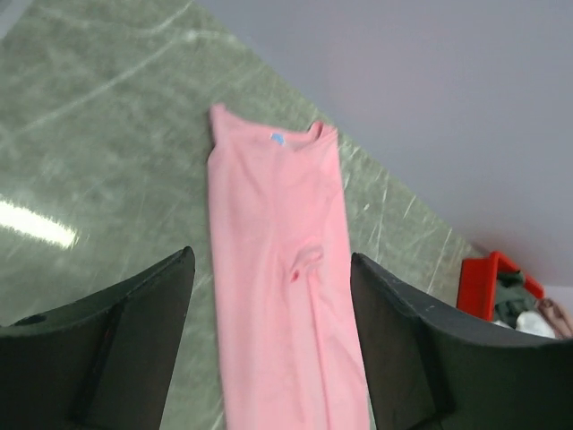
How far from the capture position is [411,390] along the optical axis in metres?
0.08

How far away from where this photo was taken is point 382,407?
10.0 centimetres

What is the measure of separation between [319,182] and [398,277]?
0.825 feet

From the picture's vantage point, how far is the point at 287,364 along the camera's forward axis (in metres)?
0.47

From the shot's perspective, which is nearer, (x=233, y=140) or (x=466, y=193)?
(x=233, y=140)

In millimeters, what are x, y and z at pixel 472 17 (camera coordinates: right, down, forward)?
(195, -208, 360)

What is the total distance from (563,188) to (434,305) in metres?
0.61

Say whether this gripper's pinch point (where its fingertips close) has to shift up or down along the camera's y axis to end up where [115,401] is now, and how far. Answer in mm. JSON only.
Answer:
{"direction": "down", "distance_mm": 27}

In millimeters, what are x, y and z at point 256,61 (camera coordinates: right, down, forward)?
(-40, -217, 487)

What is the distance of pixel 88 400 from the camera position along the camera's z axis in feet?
0.24

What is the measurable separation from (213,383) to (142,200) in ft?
0.75

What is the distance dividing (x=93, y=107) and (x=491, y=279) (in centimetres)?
75.1

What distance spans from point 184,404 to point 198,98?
35.7cm

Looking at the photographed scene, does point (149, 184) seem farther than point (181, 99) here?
No

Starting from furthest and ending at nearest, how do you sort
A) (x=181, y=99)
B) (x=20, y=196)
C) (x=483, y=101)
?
(x=483, y=101)
(x=181, y=99)
(x=20, y=196)

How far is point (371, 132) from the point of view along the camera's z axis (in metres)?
0.56

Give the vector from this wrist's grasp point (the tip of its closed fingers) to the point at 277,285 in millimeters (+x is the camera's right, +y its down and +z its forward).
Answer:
(-4, 73, 319)

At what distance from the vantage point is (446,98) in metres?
0.46

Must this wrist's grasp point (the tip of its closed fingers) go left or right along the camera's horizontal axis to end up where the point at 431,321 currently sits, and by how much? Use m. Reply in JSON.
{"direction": "right", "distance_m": 0.038}

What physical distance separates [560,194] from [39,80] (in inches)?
28.47

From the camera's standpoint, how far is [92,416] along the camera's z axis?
3.00 inches

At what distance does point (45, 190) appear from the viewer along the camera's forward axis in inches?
12.83

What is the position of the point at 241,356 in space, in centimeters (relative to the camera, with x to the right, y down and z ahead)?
(-5.4, 17.1, 43.0)

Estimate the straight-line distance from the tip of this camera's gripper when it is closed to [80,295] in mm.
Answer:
274

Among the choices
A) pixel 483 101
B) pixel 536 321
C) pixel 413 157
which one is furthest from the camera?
pixel 536 321

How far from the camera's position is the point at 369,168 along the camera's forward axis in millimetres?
614

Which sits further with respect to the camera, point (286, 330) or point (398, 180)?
point (398, 180)
